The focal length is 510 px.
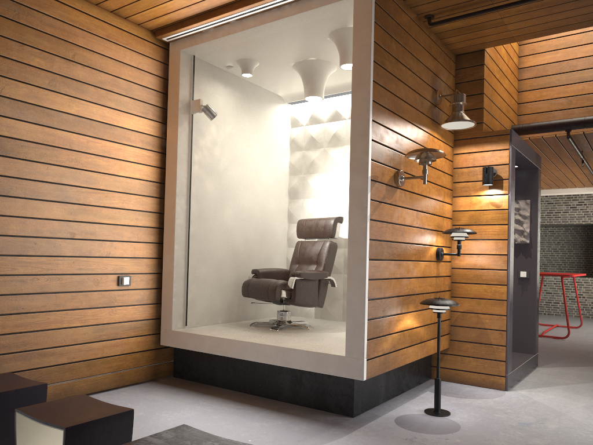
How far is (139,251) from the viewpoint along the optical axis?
4.38m

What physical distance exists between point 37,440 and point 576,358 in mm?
5955

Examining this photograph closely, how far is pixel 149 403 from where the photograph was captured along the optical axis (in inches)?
152

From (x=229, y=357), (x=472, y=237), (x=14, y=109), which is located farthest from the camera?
(x=472, y=237)

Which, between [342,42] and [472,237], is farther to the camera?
[472,237]

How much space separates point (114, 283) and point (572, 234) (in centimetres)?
1116

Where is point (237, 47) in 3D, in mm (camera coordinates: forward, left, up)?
(4409, 505, 1726)

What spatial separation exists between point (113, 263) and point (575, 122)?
466cm

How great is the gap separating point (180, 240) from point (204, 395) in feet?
4.41

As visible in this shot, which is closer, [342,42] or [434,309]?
[434,309]

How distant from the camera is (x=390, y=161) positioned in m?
3.69

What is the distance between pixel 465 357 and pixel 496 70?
2797 millimetres

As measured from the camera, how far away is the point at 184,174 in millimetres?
4554

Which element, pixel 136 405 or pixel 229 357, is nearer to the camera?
pixel 136 405

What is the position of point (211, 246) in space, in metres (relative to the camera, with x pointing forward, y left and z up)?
(4.84, 0.80, 0.02)

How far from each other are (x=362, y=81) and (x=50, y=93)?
225cm

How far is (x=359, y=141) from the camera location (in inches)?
136

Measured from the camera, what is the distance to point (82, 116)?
3944mm

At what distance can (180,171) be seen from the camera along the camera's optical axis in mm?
4521

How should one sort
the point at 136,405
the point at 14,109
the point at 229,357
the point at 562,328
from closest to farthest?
1. the point at 14,109
2. the point at 136,405
3. the point at 229,357
4. the point at 562,328

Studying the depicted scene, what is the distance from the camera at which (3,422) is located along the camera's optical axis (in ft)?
8.72

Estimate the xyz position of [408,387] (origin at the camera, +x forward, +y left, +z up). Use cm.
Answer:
(444, -97, -120)

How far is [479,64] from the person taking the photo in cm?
472
